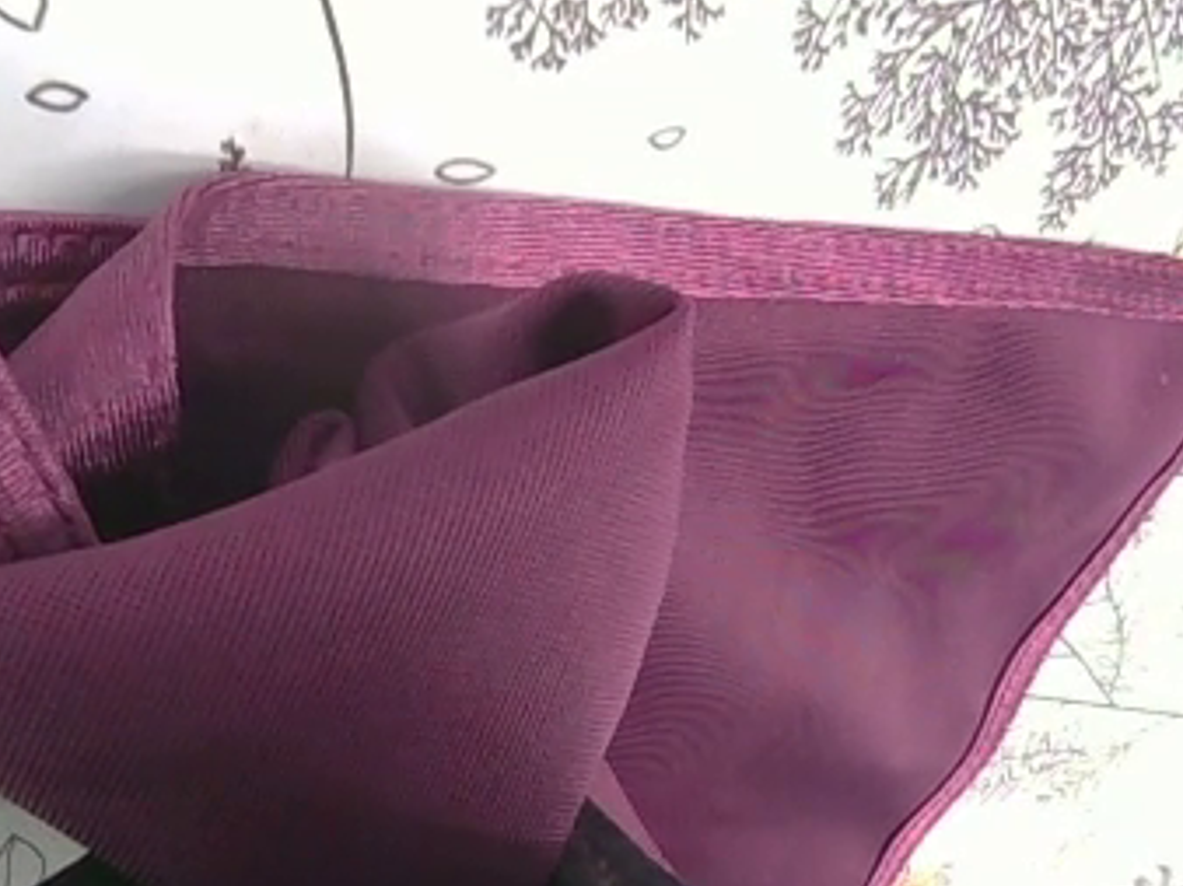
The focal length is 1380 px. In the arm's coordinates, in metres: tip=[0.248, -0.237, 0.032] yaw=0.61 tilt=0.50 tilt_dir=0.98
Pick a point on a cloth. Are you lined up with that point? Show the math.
Cloth: at (323, 534)
Going straight down, the gripper lands at: (380, 784)
Error right in the picture: about -0.013 m
Error up in the picture: about 0.051 m
Picture right, in the arm's axes = (cos(yaw), sin(yaw)) = (cos(0.61), sin(0.61)) = (0.820, 0.573)
Picture up, in the arm's axes = (-sin(yaw), cos(yaw)) = (-0.573, 0.820)
Move = error right * picture right + error up * picture up = -0.013 * (0.820, 0.573) + 0.051 * (-0.573, 0.820) = (-0.040, 0.034) m
Target = tip + move = (0.248, -0.237) + (-0.040, 0.034) = (0.208, -0.203) m
Distance to move = sqrt((-0.040)^2 + 0.034^2) = 0.052 m
Lined up (within 0.02 m)? 0.052 >= 0.02, so no
